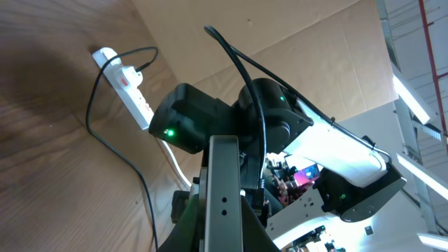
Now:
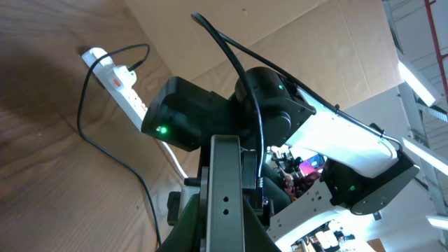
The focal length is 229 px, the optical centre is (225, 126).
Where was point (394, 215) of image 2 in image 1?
[386, 232]
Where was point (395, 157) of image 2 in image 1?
[384, 169]
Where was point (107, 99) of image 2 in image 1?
[113, 97]
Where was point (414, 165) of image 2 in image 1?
[401, 177]
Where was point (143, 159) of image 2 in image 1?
[144, 157]
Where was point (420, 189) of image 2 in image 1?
[412, 205]
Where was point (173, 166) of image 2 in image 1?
[171, 165]
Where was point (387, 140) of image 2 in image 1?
[378, 152]
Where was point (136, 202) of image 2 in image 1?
[135, 197]
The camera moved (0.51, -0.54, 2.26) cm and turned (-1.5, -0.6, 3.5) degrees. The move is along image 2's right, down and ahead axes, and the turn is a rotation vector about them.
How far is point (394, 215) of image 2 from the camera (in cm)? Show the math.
Same point in image 1: (386, 232)
Lens distortion: small
With the camera's turn undone = (386, 232) rotated by (1.5, 0.6, -3.5) degrees = (394, 216)
Parallax in y = 216 - 215 = 1 px, too small to triangulate
Estimated depth ≈ 397.6 cm
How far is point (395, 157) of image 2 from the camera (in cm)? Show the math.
Same point in image 1: (384, 169)
Lens distortion: small
With the camera's turn undone = (384, 169) rotated by (1.5, 0.6, -3.5) degrees = (389, 153)
Parallax in x = 389 - 395 = -6 px, too small to triangulate
Estimated depth ≈ 30.9 cm
